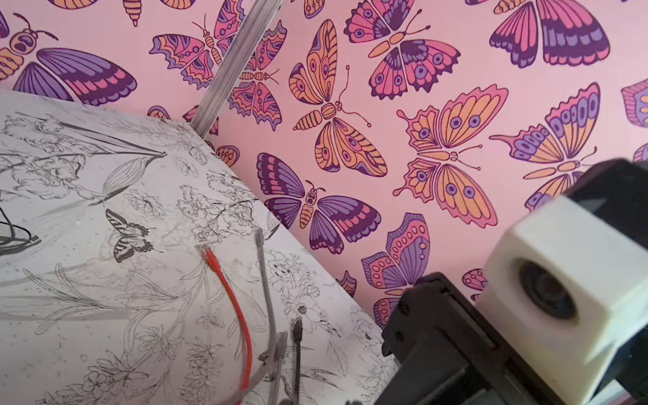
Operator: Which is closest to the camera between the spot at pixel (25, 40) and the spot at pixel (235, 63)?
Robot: the spot at pixel (25, 40)
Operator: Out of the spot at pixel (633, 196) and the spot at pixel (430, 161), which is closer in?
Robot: the spot at pixel (633, 196)
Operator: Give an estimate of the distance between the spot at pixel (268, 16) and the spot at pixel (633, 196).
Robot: about 83.4 centimeters
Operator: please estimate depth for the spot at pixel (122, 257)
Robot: about 42.2 centimeters
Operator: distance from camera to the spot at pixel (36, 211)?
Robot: about 39.2 centimeters
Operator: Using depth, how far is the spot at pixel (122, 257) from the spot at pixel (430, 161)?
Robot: about 55.2 centimeters
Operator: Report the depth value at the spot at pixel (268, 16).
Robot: about 80.4 centimeters
